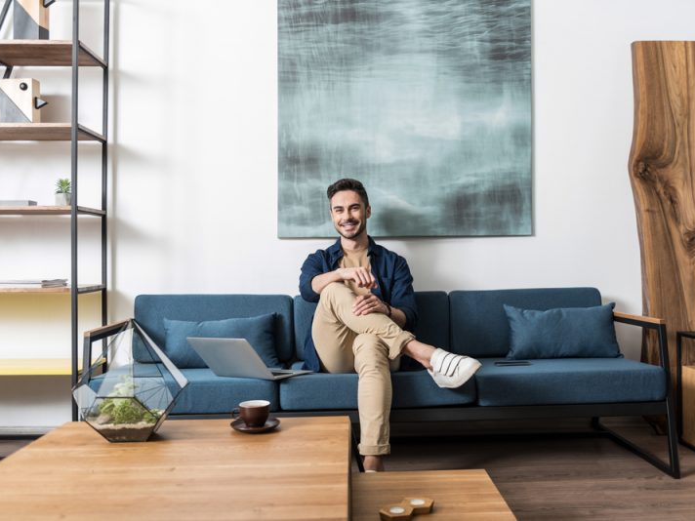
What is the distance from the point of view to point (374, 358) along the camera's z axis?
253 centimetres

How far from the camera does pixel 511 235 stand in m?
3.49

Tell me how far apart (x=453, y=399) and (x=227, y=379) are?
946mm

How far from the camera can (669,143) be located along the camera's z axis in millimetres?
3419

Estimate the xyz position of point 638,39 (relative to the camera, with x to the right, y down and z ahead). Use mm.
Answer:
(1637, -1242, 3519)

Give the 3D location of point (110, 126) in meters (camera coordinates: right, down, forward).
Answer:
(-1.28, -0.73, 3.45)

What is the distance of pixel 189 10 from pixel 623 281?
9.29 feet

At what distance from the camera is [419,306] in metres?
3.21

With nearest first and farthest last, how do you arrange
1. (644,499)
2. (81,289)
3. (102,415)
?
(102,415)
(644,499)
(81,289)

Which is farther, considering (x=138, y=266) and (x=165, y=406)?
(x=138, y=266)

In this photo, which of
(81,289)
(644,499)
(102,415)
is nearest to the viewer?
(102,415)

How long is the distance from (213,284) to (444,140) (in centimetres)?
149

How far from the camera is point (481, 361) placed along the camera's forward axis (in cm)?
308

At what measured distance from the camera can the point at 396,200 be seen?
11.3 ft

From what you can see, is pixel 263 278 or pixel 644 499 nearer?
pixel 644 499

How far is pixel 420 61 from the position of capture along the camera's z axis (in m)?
3.46

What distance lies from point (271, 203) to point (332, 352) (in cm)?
109

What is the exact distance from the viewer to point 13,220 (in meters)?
3.43

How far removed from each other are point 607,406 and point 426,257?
1.23 metres

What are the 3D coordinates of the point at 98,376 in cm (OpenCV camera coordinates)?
(-76, 35, 193)

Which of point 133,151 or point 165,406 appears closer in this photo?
point 165,406

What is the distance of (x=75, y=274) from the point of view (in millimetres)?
3009

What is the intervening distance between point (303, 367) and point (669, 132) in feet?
7.70
